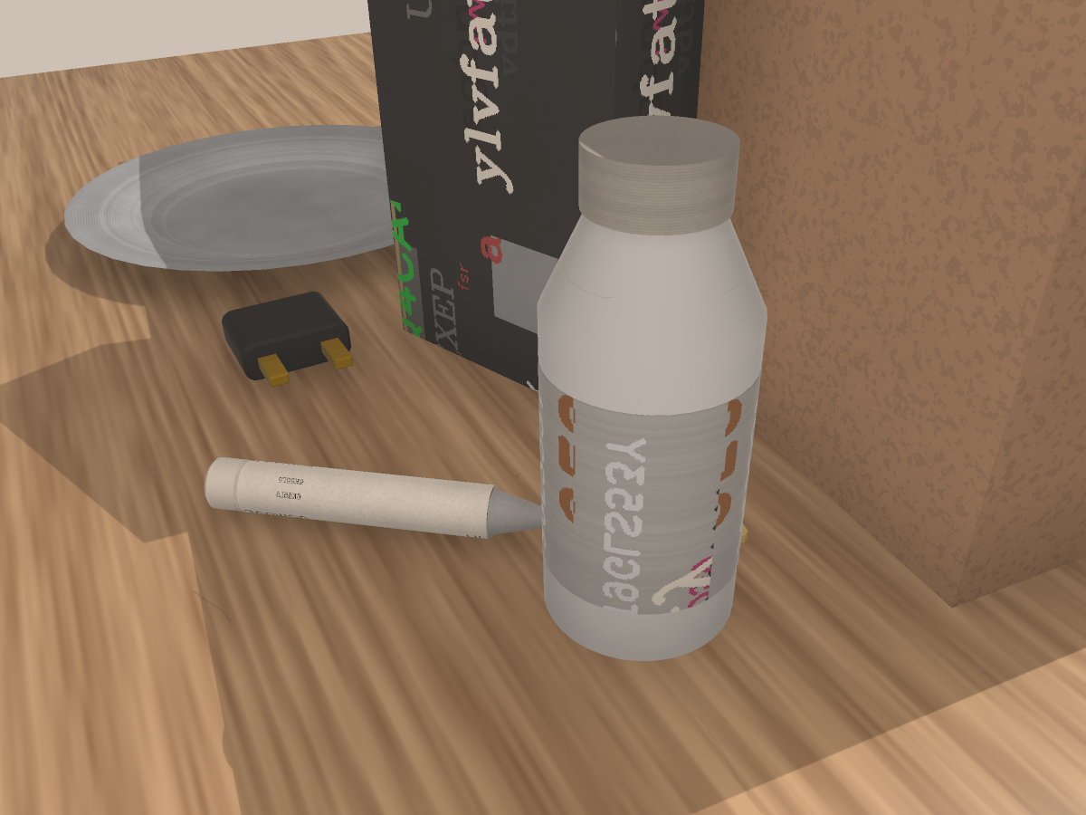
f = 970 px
The depth gap between the point at (x=740, y=311) and the farther charger seen at (x=287, y=337) is 0.14 m.
The distance between the lens and the bottle seen at (x=648, y=391) is 0.18 m.
The nearer to the camera, of the point at (x=1026, y=175) and the plate seen at (x=242, y=201), is the point at (x=1026, y=175).
In the depth comparison of the point at (x=448, y=306) and the point at (x=817, y=122), the closer one is the point at (x=817, y=122).
Along the camera's viewing axis, the marker seen at (x=367, y=498) is 0.26 m out.
